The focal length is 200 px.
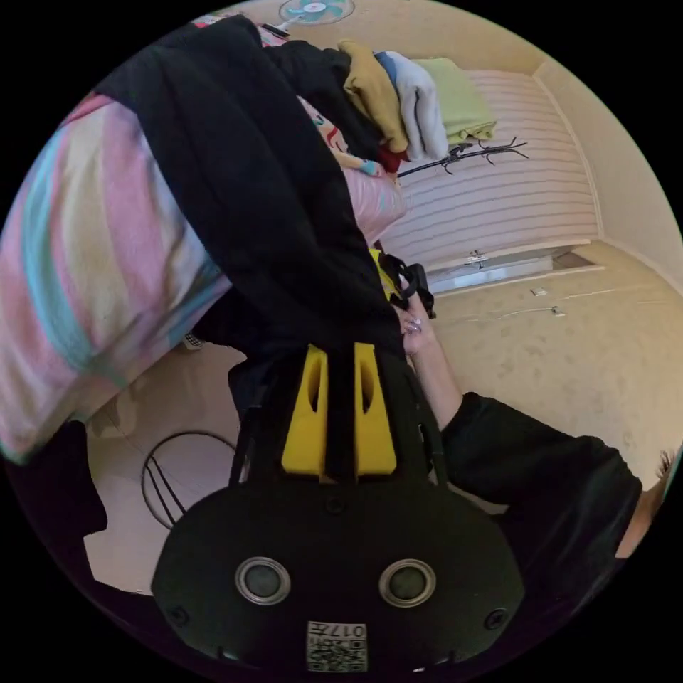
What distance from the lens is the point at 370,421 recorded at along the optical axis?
76mm

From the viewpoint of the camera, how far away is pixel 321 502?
0.152 feet

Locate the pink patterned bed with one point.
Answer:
(92,270)

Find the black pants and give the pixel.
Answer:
[249, 192]

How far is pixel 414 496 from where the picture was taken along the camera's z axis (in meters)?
0.047

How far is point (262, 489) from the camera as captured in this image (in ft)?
0.159

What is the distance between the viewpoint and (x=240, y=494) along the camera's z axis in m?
0.046

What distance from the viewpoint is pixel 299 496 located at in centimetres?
4.8

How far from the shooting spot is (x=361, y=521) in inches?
1.65

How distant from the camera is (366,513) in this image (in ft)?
0.144
